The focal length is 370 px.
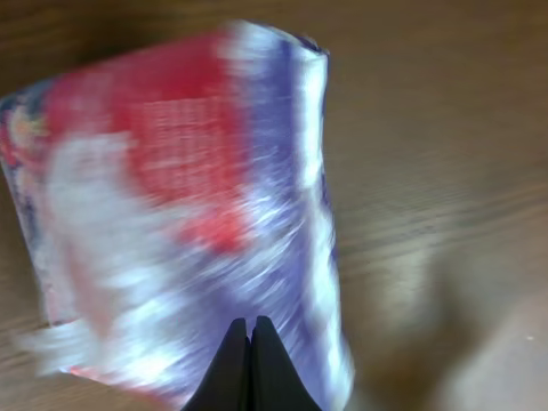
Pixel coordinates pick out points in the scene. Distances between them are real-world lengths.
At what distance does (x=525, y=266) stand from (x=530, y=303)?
0.111 ft

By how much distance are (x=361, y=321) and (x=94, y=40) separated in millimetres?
233

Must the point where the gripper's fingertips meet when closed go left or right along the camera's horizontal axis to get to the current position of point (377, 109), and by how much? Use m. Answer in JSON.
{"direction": "right", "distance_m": 0.068}

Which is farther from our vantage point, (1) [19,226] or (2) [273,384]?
(1) [19,226]

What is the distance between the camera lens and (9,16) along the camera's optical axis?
163mm

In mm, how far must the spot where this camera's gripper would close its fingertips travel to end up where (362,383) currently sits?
212

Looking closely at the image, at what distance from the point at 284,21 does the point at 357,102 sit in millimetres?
62

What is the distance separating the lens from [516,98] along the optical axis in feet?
0.840

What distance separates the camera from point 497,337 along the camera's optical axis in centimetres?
30.1

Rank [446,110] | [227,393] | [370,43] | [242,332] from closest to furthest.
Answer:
[227,393]
[242,332]
[370,43]
[446,110]

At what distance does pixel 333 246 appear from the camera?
0.239 meters

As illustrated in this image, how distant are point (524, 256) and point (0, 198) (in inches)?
13.73

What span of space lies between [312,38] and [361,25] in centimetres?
3.1

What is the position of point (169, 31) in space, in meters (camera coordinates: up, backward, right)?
(0.088, -0.185, -0.053)

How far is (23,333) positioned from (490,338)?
0.326 metres

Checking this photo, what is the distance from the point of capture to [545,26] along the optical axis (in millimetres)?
250

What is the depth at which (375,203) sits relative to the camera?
241 millimetres

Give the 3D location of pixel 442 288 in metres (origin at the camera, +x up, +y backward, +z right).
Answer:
(-0.060, -0.273, 0.121)

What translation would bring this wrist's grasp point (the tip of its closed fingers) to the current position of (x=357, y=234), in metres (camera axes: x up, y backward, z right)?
(0.015, -0.148, 0.060)

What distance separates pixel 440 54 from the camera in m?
0.232

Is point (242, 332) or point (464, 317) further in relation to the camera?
point (464, 317)

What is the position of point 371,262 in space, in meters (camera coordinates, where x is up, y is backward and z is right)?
(-0.038, -0.250, 0.065)

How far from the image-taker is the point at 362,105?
224 mm

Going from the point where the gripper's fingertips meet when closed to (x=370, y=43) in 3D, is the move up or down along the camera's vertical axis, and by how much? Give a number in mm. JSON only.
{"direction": "up", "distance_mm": 128}

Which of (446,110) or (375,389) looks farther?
(375,389)

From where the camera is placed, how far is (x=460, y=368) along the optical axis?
0.973 feet

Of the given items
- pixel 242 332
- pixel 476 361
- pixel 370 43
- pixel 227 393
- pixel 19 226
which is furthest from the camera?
pixel 476 361
